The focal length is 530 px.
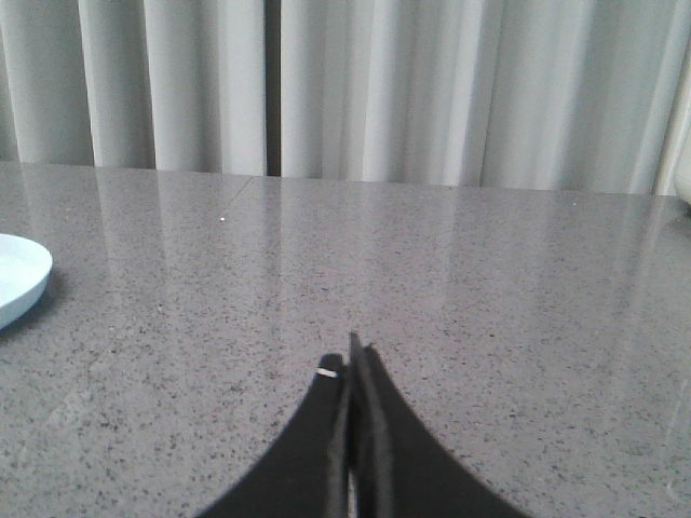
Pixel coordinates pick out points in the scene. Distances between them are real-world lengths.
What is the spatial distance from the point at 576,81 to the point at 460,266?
0.367 meters

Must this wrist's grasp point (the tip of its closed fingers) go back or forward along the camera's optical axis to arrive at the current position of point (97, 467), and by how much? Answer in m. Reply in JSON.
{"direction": "forward", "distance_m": 0.114}

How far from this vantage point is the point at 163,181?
68.7 cm

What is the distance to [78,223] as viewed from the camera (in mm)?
522

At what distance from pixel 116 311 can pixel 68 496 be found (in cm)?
16.0

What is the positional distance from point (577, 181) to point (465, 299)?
442 mm

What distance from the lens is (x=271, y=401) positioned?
0.275 meters

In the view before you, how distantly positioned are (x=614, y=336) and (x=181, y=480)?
0.929 ft

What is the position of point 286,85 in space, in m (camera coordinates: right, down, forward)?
(-0.074, -0.215, 0.712)

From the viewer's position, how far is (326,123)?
736 millimetres

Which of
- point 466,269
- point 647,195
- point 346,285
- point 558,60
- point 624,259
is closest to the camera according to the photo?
point 346,285

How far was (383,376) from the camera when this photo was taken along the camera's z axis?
100 mm

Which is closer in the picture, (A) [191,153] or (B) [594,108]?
(B) [594,108]

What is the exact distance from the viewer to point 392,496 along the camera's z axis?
64 mm

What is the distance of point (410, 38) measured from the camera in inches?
26.63

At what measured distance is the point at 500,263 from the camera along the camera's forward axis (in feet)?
1.533

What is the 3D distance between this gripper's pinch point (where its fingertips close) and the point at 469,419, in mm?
173

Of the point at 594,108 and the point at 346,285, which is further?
the point at 594,108

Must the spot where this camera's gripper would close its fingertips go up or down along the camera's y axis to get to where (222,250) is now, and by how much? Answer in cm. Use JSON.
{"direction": "up", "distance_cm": 2.8}

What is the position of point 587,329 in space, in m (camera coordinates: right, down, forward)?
(0.167, 0.056, 0.364)

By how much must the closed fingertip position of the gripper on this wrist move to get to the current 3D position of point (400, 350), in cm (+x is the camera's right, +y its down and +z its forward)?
(3.3, 3.2, 20.9)

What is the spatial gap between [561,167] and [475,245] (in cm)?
29.5

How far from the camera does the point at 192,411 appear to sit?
266 millimetres

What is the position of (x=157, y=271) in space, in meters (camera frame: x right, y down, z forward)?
(-0.146, 0.020, 0.421)

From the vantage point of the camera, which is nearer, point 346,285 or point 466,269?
point 346,285

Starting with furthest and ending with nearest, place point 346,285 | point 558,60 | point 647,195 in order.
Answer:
point 647,195 → point 558,60 → point 346,285

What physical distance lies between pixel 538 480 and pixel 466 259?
26.0cm
